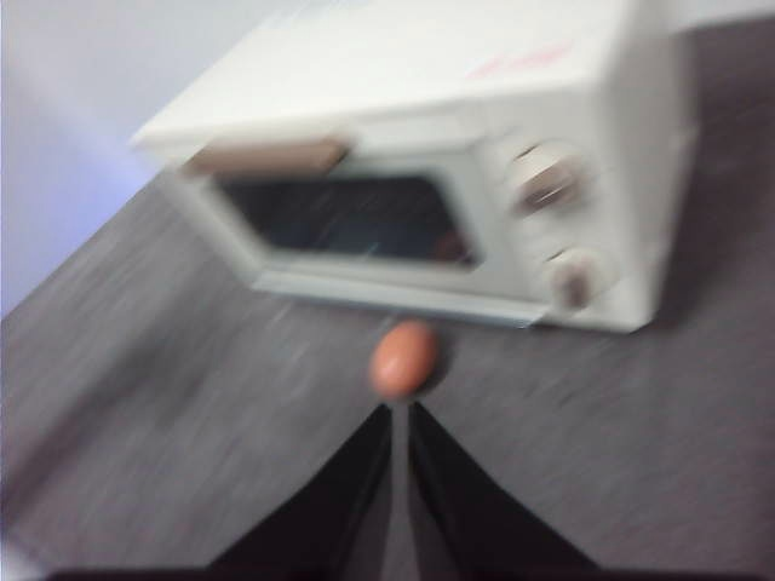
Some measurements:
Is the egg @ 405,354 less than 58cm away from the gripper tips or not?
Answer: yes
